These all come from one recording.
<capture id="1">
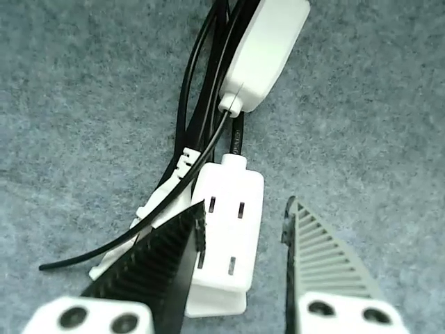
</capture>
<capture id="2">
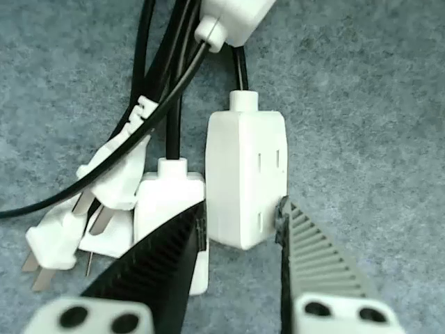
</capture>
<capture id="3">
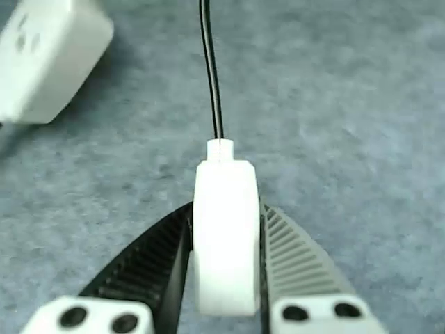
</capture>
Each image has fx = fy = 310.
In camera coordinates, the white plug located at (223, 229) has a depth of 112 mm.
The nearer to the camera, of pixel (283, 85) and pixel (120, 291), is pixel (120, 291).
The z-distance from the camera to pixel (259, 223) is 117 mm.
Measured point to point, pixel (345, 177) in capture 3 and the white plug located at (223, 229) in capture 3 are 70 mm apart.
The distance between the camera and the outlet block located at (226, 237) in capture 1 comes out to 133 mm.
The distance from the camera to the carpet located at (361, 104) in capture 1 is 159 mm.
